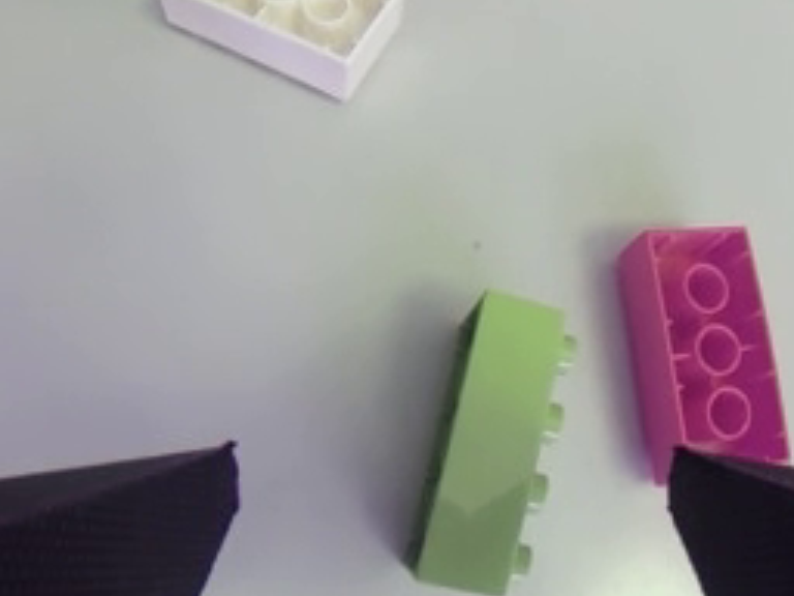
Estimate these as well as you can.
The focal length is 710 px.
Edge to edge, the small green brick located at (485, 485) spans 0.021m.
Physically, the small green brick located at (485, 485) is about 0.062m in length.
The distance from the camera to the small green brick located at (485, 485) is 0.138m.
